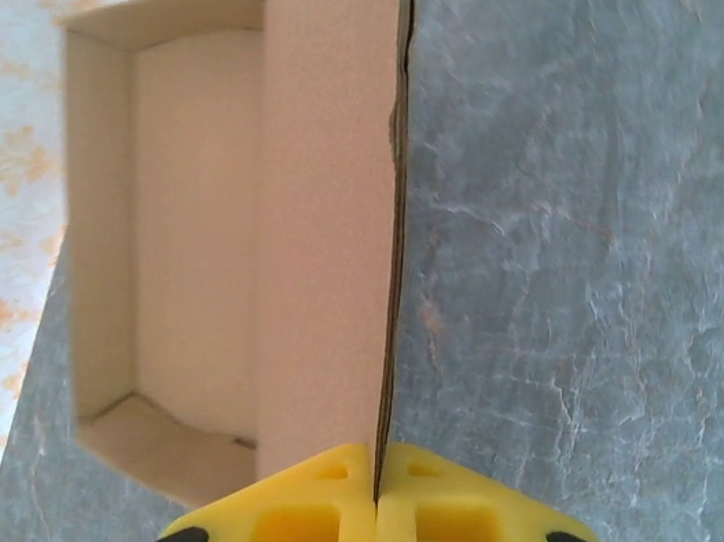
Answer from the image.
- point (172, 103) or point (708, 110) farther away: point (172, 103)
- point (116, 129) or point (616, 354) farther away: point (116, 129)
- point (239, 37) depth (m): 0.306
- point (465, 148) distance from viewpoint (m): 0.292
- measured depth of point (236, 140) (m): 0.322
